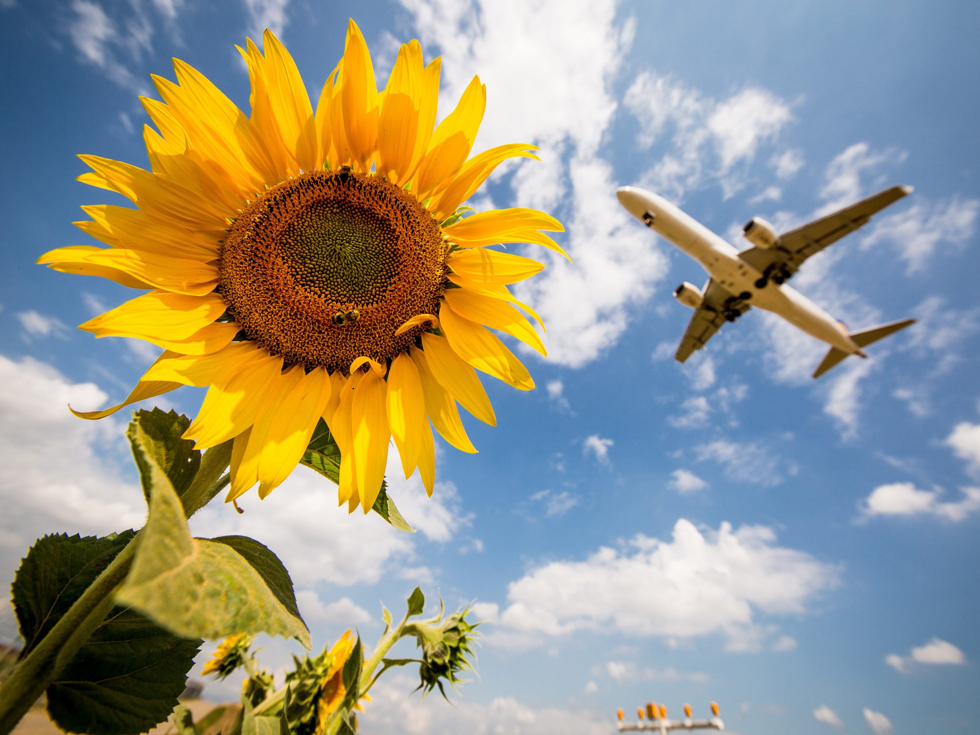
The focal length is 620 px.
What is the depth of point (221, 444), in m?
0.262
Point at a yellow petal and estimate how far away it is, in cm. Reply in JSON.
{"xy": [135, 267], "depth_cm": 27.3}
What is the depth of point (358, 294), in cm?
31.3
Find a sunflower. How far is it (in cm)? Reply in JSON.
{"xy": [317, 264], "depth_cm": 31.6}
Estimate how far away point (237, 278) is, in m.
0.301
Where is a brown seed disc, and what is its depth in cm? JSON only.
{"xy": [332, 267], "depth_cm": 31.7}
